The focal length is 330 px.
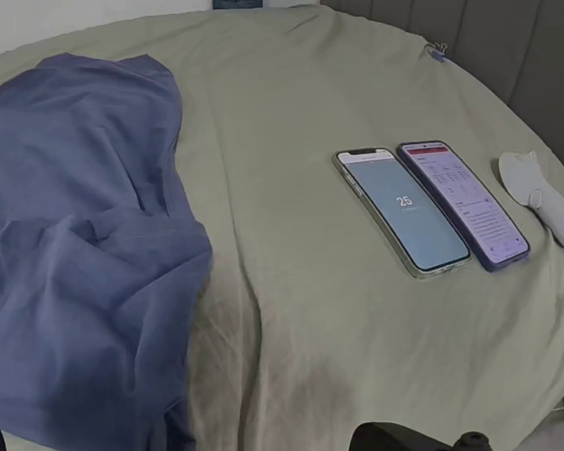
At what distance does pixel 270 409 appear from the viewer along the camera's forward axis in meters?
0.155

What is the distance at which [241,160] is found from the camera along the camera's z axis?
29.3cm

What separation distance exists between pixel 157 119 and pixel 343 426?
31.0 cm

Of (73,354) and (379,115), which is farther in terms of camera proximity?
(379,115)

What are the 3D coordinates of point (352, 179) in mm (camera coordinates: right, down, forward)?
(65, -42, 295)

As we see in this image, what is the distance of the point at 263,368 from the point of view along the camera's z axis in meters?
0.170

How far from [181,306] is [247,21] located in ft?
2.342

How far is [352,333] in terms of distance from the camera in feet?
0.642

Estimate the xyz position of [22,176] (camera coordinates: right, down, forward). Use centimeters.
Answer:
(-23.5, -5.6, 23.4)

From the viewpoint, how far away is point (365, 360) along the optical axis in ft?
0.606

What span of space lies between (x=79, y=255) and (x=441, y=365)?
0.257 m

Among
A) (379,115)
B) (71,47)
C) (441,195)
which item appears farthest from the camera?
(71,47)

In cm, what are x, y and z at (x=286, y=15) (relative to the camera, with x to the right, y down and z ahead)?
(5.0, -54.8, 76.1)

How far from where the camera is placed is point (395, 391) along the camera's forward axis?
174 mm

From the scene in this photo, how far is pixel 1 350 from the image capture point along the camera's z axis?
146mm

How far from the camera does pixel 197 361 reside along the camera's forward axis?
16.5 centimetres

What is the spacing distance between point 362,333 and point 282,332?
0.052m

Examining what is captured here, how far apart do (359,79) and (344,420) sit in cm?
44.6

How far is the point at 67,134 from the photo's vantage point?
272mm

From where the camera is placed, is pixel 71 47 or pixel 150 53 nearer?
pixel 150 53

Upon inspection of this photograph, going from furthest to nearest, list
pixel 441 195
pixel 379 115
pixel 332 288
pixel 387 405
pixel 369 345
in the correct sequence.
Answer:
1. pixel 379 115
2. pixel 441 195
3. pixel 332 288
4. pixel 369 345
5. pixel 387 405

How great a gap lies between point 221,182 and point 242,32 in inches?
18.68
